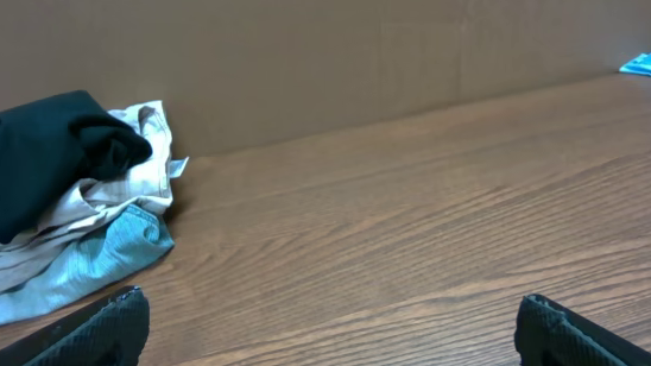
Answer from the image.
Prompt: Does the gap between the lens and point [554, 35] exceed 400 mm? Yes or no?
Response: yes

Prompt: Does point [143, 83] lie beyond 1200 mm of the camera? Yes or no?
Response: no

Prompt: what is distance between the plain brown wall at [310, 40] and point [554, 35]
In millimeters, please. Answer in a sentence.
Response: Between the plain brown wall at [310, 40] and point [554, 35], the distance is 427 mm.

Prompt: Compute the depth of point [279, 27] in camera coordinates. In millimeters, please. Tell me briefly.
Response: The depth of point [279, 27] is 529 mm.

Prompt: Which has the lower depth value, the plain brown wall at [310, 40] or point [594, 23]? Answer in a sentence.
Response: Out of the plain brown wall at [310, 40] and point [594, 23], closest to the camera is the plain brown wall at [310, 40].

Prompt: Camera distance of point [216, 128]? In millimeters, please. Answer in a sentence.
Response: Seen from the camera, point [216, 128] lies at a depth of 587 mm.

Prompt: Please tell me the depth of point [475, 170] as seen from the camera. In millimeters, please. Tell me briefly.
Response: From the lens, point [475, 170] is about 472 mm away.

